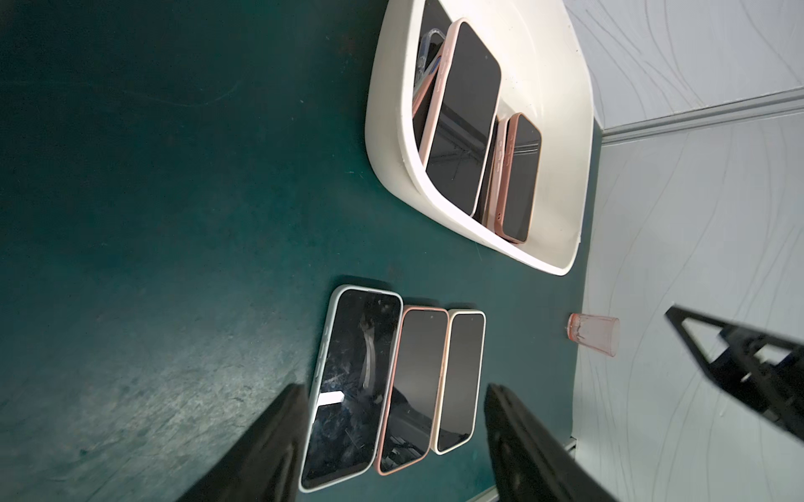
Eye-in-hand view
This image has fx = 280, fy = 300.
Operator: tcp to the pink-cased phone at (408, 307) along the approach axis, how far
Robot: 159 millimetres.
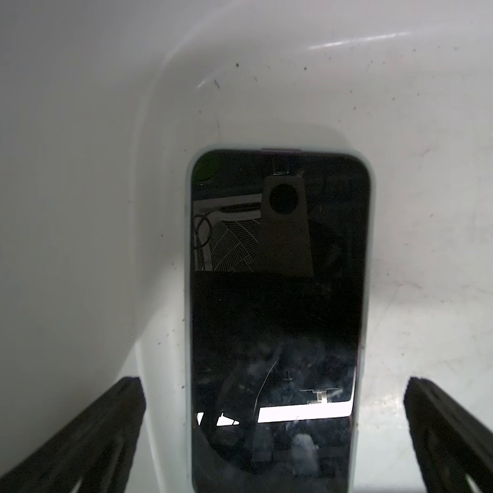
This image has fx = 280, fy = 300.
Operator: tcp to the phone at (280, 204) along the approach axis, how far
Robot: 44 millimetres.
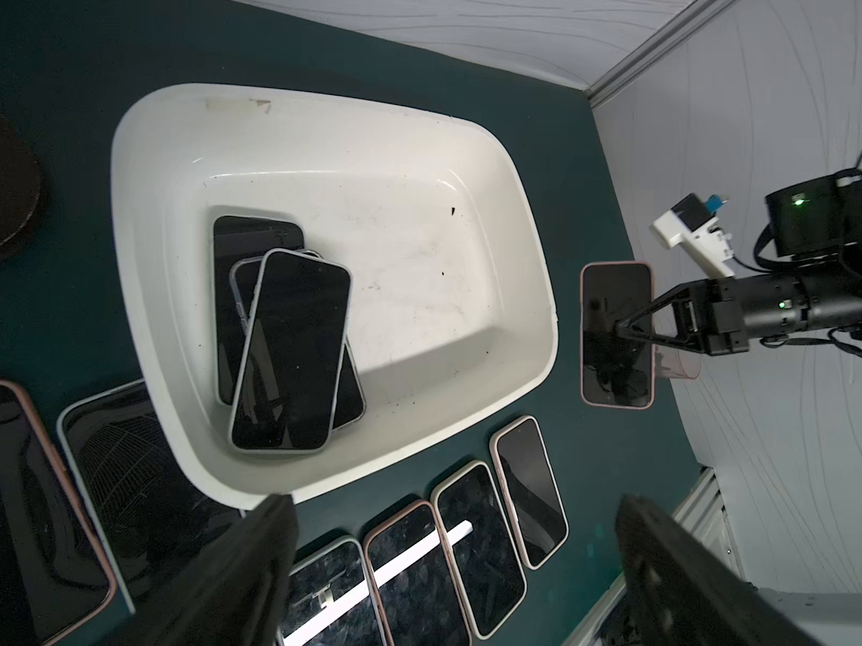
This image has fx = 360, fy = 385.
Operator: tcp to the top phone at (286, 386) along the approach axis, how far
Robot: 158 millimetres.
